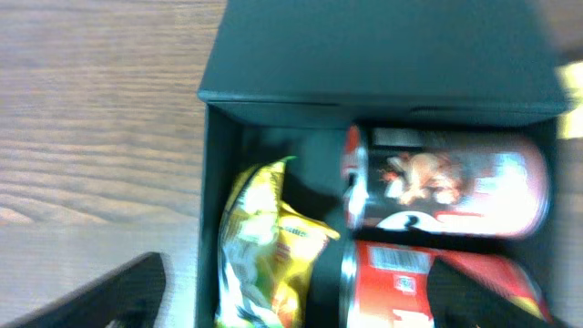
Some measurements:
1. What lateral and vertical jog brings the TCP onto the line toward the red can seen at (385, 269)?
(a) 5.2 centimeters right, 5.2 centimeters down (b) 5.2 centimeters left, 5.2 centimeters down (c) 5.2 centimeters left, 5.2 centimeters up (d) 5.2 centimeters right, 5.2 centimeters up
(a) 5.2 centimeters right, 5.2 centimeters down
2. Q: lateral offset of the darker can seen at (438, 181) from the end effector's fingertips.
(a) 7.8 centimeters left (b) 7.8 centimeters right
(b) 7.8 centimeters right
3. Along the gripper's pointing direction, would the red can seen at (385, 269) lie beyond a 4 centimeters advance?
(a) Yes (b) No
(a) Yes
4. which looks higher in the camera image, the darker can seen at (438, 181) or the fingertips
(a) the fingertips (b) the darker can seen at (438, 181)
(b) the darker can seen at (438, 181)
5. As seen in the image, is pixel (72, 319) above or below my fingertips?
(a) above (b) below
(b) below
